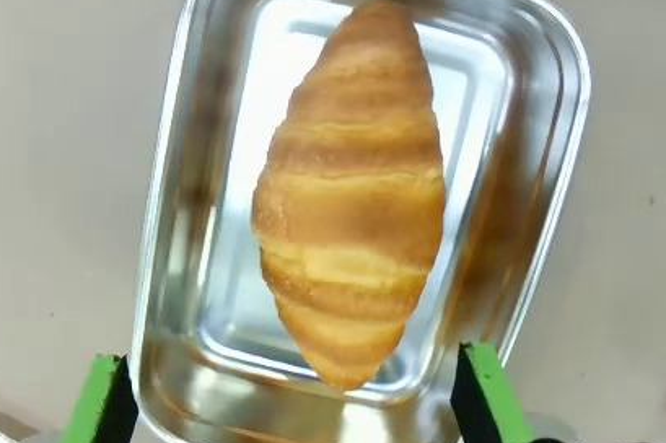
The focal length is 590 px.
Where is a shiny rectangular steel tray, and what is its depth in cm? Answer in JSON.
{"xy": [227, 390], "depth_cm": 23.8}
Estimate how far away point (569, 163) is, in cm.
16.7
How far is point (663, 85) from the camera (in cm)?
20.4
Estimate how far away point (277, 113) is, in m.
0.23
